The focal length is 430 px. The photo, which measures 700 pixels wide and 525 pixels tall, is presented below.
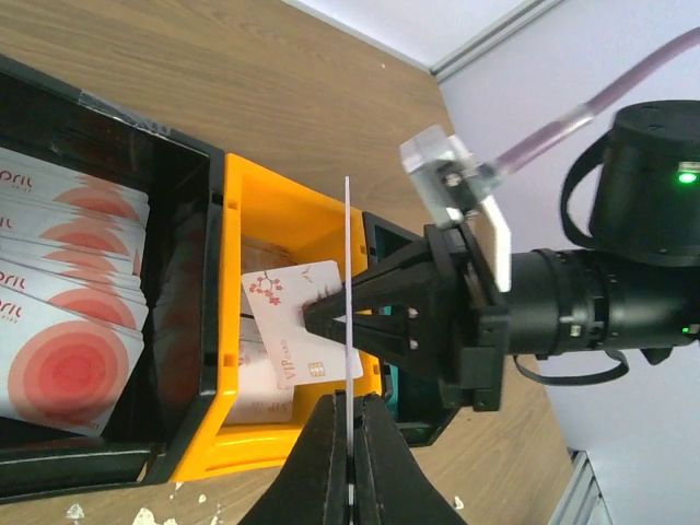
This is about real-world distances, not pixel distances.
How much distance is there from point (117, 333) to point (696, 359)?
0.732 meters

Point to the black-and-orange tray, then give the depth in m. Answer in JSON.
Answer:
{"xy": [232, 284], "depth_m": 0.228}

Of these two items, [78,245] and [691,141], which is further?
[78,245]

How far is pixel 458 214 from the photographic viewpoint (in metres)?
0.196

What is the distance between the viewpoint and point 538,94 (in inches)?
27.54

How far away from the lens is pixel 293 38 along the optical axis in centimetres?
47.9

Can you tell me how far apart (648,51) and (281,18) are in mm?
511

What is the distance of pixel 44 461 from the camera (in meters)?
0.177

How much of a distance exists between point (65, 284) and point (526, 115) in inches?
28.19

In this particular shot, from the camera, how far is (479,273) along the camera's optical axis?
0.699 feet

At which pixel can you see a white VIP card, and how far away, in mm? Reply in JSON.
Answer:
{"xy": [299, 334], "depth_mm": 255}

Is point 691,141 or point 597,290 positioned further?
point 597,290

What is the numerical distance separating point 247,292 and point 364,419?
184mm

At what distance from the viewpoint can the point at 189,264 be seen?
23.4 centimetres

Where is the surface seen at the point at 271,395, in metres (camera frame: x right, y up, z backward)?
(-0.055, -0.092, -0.306)

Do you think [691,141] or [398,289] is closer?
[691,141]

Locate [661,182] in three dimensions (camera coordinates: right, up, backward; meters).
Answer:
(0.129, 0.035, -0.175)

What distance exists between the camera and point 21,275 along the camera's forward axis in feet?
0.691

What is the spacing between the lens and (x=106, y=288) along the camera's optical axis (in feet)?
0.784
